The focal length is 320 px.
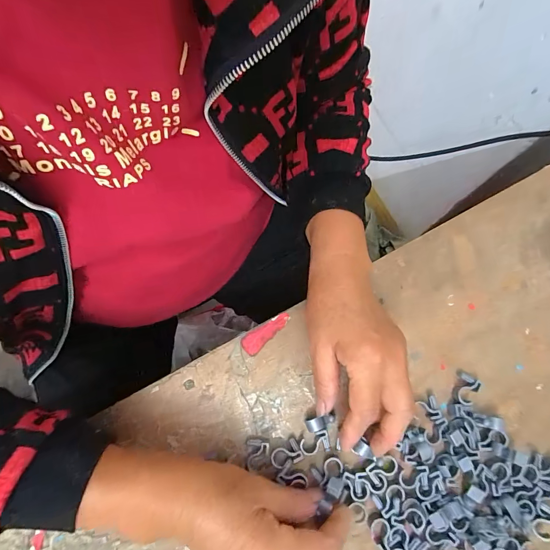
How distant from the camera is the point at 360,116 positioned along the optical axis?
30.4 cm

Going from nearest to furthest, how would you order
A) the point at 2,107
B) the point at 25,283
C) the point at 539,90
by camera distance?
the point at 2,107 → the point at 25,283 → the point at 539,90

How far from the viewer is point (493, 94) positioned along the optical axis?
0.529 m

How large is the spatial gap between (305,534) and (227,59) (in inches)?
11.04

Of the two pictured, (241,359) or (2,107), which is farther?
(241,359)

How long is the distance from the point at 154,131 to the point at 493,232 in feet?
1.018

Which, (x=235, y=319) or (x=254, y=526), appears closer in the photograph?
(x=254, y=526)

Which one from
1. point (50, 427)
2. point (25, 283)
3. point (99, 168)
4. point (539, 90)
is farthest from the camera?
point (539, 90)

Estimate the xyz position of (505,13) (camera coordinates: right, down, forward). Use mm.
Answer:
(326, -364, 474)

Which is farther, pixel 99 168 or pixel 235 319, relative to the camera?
pixel 235 319

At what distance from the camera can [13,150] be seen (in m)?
0.168

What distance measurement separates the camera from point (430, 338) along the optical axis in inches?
11.18

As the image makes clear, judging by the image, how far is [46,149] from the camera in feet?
0.566

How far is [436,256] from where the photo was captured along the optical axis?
0.303m

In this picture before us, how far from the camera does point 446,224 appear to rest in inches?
12.25

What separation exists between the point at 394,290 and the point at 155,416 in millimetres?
238

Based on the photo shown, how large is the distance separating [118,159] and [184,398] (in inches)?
7.39

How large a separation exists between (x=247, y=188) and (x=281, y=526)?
0.825 feet

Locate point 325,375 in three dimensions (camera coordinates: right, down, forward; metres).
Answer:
(0.039, 0.079, 0.239)

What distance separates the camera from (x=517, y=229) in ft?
1.020

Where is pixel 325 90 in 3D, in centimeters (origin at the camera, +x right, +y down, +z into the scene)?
(4.5, -16.1, 29.4)

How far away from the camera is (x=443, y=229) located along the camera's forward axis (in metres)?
0.309

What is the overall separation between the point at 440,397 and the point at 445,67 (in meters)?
0.575
